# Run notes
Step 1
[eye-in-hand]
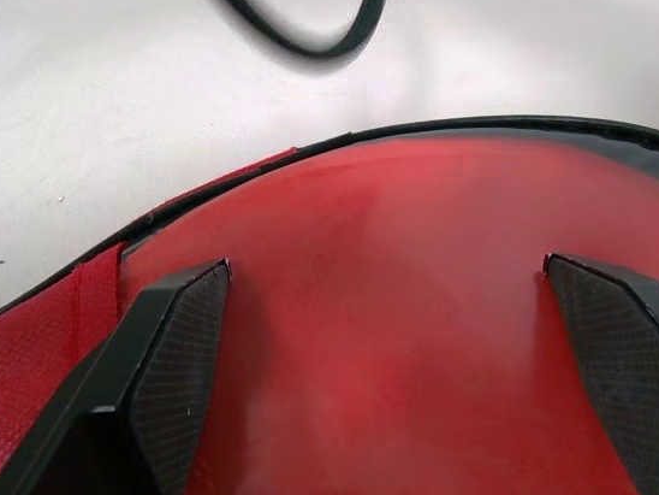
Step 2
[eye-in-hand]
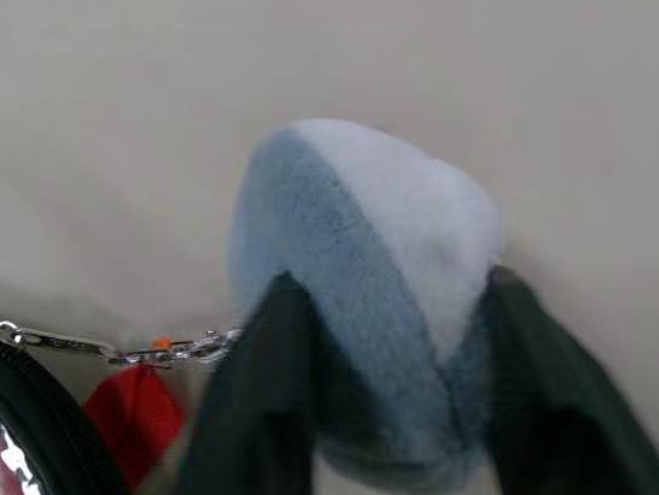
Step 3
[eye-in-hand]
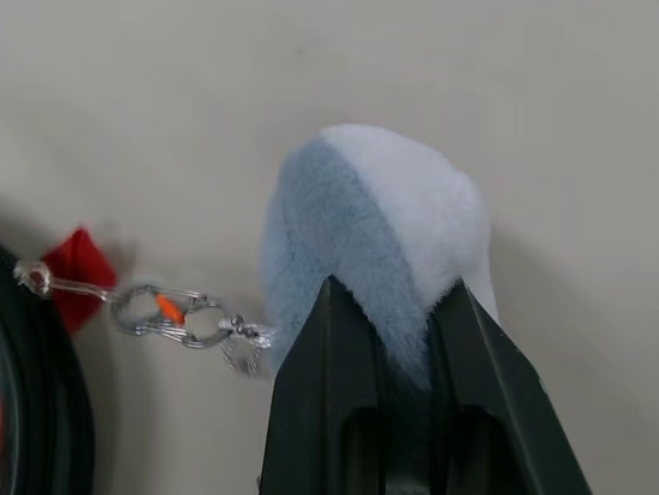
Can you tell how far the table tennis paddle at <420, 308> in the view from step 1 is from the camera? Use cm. 9.8
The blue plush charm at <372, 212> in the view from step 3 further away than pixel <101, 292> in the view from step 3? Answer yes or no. No.
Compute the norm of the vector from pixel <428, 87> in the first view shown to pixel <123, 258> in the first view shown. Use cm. 12.0
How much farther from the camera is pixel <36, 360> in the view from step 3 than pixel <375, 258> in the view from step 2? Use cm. 5.1
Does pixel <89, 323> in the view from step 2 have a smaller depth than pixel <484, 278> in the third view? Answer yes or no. No.
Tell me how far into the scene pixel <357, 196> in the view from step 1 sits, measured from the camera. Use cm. 11.1
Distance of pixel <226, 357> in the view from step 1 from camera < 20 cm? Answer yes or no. Yes.
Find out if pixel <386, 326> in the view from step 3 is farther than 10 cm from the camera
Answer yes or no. No.
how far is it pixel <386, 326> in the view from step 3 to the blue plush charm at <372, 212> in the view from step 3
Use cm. 1.8
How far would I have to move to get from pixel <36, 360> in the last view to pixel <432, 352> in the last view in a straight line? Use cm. 10.8
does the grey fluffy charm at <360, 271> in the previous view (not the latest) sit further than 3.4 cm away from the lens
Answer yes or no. Yes.
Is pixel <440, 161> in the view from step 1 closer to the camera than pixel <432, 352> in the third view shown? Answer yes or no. No.
